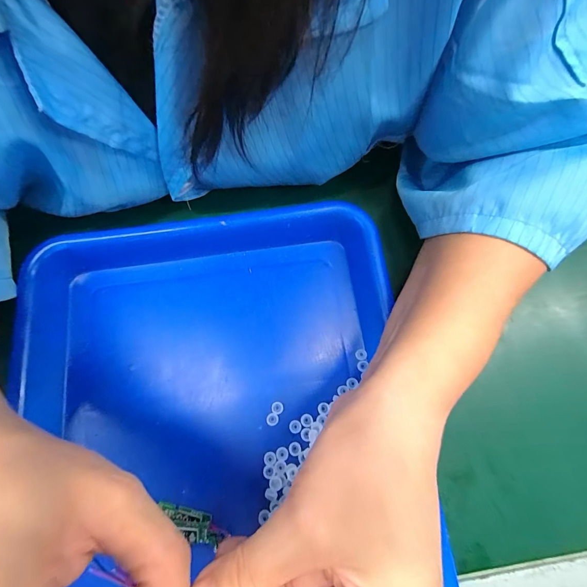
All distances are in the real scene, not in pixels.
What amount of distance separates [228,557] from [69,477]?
0.210 feet

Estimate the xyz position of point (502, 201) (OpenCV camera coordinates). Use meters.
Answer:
(0.105, -0.046, 0.160)

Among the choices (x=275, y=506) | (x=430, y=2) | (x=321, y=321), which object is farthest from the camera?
(x=321, y=321)

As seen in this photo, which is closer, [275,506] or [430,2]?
[430,2]

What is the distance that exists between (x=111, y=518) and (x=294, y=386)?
0.131 m

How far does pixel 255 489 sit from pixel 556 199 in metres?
0.227

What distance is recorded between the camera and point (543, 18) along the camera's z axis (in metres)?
0.133

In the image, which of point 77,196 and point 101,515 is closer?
point 101,515

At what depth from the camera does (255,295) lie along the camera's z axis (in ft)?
0.769

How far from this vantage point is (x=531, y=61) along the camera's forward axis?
142 mm

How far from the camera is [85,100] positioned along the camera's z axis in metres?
0.158

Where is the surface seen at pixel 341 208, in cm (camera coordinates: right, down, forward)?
(3.4, -6.0, 22.3)

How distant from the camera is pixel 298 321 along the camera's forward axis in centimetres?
23.0

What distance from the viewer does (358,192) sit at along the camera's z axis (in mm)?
268

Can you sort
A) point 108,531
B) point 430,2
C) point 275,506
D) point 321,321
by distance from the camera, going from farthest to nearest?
point 321,321 > point 275,506 > point 430,2 > point 108,531

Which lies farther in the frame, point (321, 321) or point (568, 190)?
point (321, 321)

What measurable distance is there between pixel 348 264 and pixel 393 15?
0.433ft

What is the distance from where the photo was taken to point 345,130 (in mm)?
186

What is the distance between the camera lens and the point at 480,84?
151mm

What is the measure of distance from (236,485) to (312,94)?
0.760 ft

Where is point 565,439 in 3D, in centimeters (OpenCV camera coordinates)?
(19.5, 10.6, 22.4)

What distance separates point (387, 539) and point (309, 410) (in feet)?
0.361

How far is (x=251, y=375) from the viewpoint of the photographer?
220 millimetres
